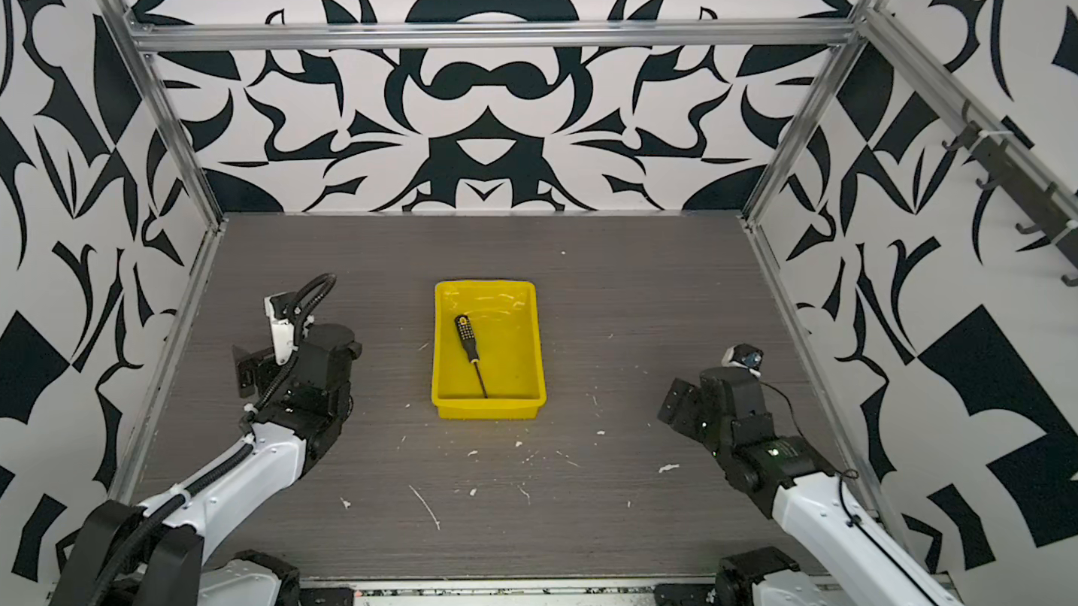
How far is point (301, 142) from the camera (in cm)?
114.4
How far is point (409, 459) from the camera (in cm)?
89.9
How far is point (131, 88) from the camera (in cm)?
100.2
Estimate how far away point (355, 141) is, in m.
1.139
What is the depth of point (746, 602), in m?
0.659
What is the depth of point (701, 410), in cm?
76.4
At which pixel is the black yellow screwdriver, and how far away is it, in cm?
(464, 326), 101.8 cm
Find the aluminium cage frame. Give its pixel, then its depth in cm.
(870, 30), 89.8 cm
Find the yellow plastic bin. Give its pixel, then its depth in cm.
(504, 316), 107.0 cm
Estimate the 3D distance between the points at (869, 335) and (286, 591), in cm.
95.2
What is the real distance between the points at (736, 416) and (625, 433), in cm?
30.2
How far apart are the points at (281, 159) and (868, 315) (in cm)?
111.3
